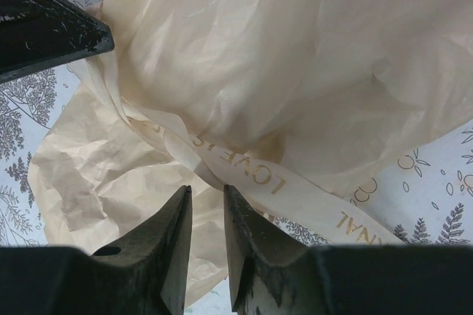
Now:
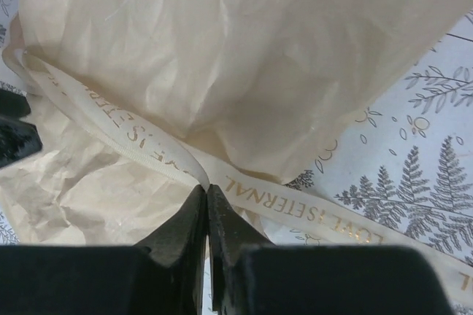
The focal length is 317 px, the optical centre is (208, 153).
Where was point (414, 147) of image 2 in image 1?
[460, 205]
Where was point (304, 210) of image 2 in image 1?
hidden
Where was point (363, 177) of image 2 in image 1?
[399, 226]
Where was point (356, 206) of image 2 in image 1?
hidden
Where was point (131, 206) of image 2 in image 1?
hidden
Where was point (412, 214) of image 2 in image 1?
hidden
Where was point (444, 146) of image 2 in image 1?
out of view
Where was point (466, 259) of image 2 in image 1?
out of view
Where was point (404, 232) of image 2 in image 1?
hidden
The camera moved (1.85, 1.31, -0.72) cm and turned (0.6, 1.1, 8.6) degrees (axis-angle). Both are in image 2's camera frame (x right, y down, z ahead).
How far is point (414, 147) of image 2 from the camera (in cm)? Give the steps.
Same point in image 1: (460, 205)
Lens distortion: small
With the camera's turn undone = (460, 205) rotated by (-0.6, -1.1, -8.6) degrees = (456, 170)
Disparity in x = 456 - 414 = 42 px
Pixels from centre = 456 - 208 = 248 px
Depth = (focal length * move right - pixels from centre * move ahead) / disparity = (317 * 1.85 - 248 * (-0.72)) / 42 = (586.45 - (-178.56)) / 42 = 765.01 / 42 = 18.2 cm
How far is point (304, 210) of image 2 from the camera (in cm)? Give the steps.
Same point in image 1: hidden, so can't triangulate
Depth ~ 19.5 cm
